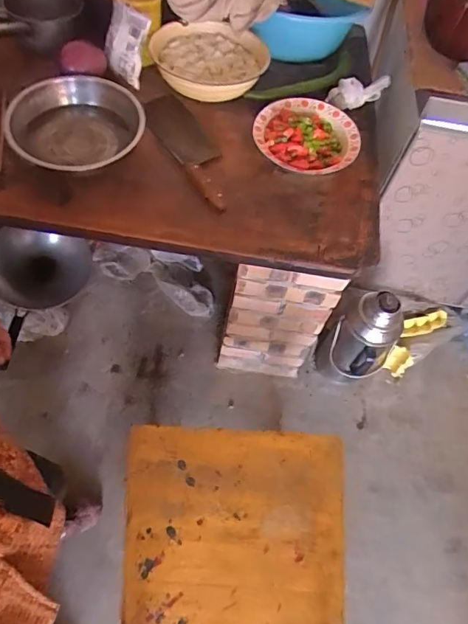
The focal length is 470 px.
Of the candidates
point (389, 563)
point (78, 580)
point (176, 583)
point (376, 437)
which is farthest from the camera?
point (376, 437)

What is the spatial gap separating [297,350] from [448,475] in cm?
52.3

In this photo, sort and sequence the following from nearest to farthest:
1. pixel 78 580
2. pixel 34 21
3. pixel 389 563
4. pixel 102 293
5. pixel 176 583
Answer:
pixel 176 583
pixel 34 21
pixel 78 580
pixel 389 563
pixel 102 293

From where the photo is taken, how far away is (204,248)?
806 mm

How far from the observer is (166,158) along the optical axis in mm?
885

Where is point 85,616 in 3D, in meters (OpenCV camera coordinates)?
(-0.326, 0.668, 1.023)

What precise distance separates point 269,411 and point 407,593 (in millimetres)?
542

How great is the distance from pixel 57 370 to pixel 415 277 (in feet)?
3.491

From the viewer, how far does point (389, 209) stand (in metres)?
1.150

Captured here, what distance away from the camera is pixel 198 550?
2.524ft

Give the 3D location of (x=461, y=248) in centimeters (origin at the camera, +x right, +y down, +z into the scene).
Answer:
(60.2, -16.9, 123.2)

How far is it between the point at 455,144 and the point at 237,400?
0.833 meters

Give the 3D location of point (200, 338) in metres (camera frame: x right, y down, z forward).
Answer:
(-0.103, 0.080, 1.417)

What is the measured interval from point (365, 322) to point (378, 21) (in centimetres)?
82.8

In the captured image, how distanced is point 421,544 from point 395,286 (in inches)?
27.51

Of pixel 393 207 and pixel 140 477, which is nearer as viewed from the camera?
pixel 140 477

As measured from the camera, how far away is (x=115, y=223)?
0.798m

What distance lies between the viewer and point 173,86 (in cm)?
94.3

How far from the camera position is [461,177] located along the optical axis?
1.042 metres

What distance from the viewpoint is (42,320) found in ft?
4.272

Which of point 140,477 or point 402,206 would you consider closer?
point 140,477

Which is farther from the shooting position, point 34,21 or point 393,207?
point 393,207

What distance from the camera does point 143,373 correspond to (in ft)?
4.306
